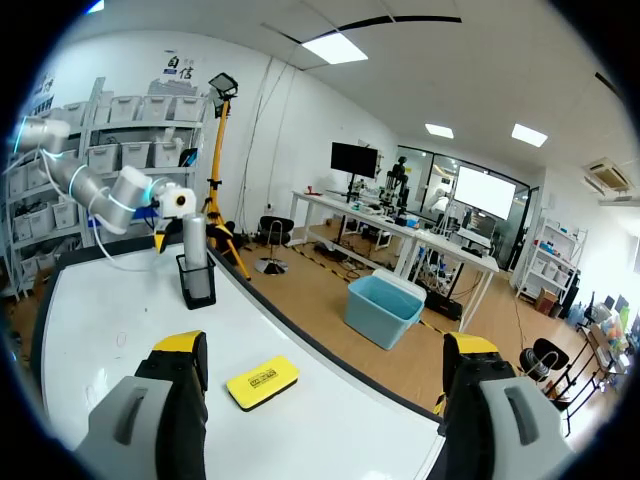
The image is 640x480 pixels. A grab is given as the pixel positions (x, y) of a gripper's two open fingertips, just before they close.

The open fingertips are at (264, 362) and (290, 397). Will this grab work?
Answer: Yes

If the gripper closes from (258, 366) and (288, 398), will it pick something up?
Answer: Yes

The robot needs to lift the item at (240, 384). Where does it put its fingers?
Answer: [[256, 365], [281, 405]]

